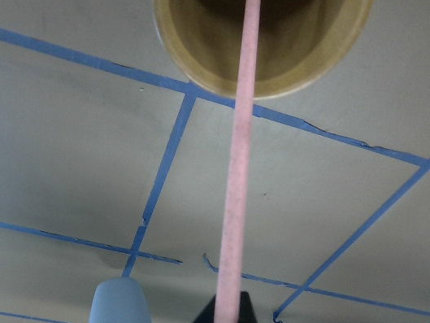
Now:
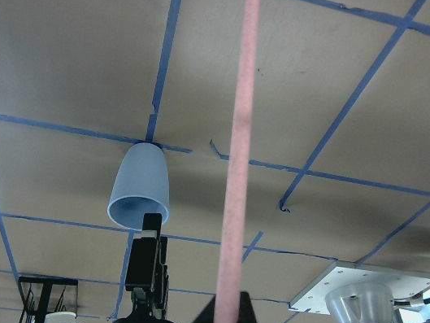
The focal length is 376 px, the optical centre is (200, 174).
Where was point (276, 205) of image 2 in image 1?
[270, 316]
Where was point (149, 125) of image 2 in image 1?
[137, 236]
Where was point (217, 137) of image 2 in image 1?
[211, 251]
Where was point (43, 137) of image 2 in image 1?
[13, 239]
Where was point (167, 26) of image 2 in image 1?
[166, 148]
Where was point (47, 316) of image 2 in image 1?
out of view
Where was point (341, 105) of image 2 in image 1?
[351, 232]
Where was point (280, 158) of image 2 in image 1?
[279, 275]
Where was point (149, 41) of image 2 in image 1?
[145, 160]
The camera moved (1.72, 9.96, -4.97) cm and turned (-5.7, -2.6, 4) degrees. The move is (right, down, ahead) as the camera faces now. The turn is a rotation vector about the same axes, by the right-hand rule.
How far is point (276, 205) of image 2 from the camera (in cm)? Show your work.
In image 1: (270, 316)
Lens distortion: small
Without the rotation = (270, 316) rotated by (5.7, 2.6, -4) degrees = (294, 270)
Shift in y = 270 - 205 = 65 px
Pixels from centre = 270 - 174 = 96 px
Depth = (focal length * move down - pixels from centre * move ahead) / shift = (376 * 9.96 - 96 * (-4.97)) / 65 = (3744.96 - (-477.12)) / 65 = 4222.08 / 65 = 65.0 cm
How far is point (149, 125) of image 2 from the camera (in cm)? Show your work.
In image 1: (137, 236)
Lens distortion: small
Without the rotation = (137, 236) rotated by (5.7, 2.6, -4) degrees = (158, 201)
Shift in y = 201 - 125 = 76 px
Pixels from centre = 201 - 174 = 27 px
Depth = (focal length * move down - pixels from centre * move ahead) / shift = (376 * 9.96 - 27 * (-4.97)) / 76 = (3744.96 - (-134.19)) / 76 = 3879.15 / 76 = 51.0 cm
